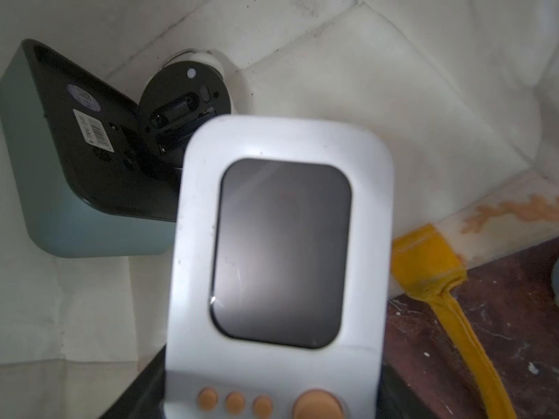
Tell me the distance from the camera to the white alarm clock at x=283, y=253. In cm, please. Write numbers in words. seven centimetres
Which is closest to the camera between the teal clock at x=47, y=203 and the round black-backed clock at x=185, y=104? the teal clock
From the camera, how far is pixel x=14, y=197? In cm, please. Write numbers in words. fourteen centimetres
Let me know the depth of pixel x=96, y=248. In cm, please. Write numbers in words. fourteen centimetres
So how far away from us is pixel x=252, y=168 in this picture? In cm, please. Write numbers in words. seven centimetres
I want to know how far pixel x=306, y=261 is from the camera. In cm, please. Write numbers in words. seven centimetres
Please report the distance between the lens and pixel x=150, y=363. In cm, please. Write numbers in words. seven centimetres
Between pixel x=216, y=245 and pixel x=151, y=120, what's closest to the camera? pixel x=216, y=245
